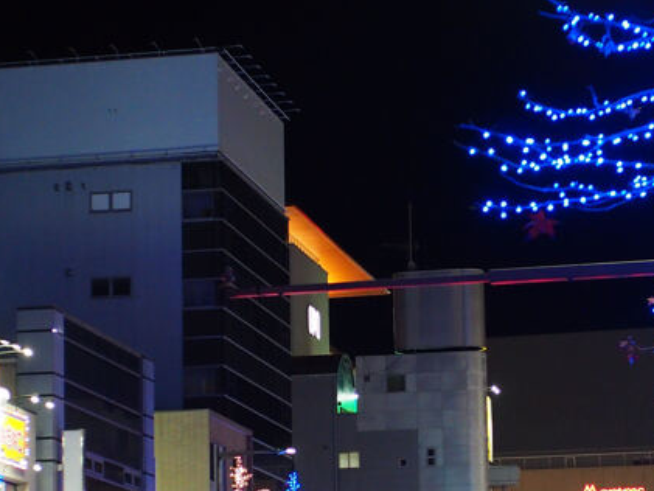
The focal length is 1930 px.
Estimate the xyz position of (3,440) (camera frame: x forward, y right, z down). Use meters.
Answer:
(55.41, -9.32, 5.62)

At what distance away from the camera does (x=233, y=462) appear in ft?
259

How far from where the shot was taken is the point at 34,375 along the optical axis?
196ft

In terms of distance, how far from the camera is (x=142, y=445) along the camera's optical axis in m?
68.5

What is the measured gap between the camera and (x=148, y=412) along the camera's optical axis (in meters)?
69.5

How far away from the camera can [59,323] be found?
61.3 m

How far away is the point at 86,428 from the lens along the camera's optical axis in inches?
2465

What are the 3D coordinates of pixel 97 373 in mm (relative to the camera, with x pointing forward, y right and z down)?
(64473, -7699, 4292)

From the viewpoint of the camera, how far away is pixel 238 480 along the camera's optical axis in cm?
7534

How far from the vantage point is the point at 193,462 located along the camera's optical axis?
75729mm

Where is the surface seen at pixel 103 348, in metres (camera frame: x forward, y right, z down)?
(65.72, -7.63, 3.53)

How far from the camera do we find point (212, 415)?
76.9m
